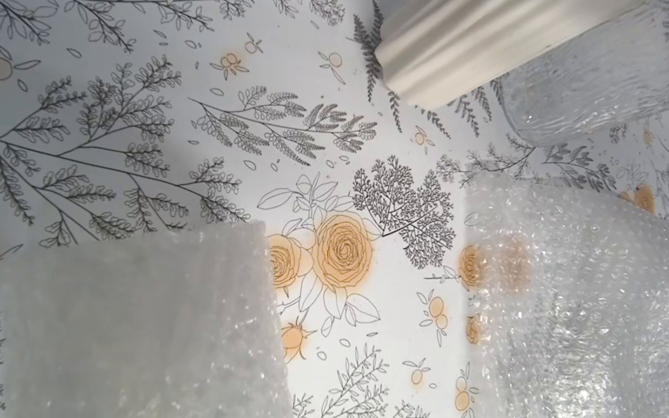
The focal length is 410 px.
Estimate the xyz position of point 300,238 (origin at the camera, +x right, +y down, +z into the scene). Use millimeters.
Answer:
(-19, 15, 220)

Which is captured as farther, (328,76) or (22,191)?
(328,76)

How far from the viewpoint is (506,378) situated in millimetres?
294

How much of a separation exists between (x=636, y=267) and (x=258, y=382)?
0.345 metres

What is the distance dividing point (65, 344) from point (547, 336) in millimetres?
325

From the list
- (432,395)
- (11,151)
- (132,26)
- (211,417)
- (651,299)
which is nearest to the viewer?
(211,417)

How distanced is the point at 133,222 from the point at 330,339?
115 millimetres

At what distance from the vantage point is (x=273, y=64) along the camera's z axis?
220 mm

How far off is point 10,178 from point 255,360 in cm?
11.7

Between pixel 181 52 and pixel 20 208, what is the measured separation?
0.094 m

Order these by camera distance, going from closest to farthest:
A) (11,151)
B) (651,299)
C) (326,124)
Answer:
(11,151) → (326,124) → (651,299)

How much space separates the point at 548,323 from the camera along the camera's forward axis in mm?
325

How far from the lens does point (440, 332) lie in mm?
266

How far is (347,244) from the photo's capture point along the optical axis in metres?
0.235

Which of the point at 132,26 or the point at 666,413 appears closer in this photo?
the point at 132,26

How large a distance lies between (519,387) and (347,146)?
20.7 cm

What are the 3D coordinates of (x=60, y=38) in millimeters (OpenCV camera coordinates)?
(-115, -66, 168)

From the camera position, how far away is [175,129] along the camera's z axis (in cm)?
19.0

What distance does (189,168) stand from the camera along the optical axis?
0.191 metres

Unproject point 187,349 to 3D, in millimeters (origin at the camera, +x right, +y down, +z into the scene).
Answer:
(-42, 38, 116)

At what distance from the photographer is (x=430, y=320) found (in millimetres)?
262

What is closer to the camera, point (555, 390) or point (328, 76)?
point (328, 76)

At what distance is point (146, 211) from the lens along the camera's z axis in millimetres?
180
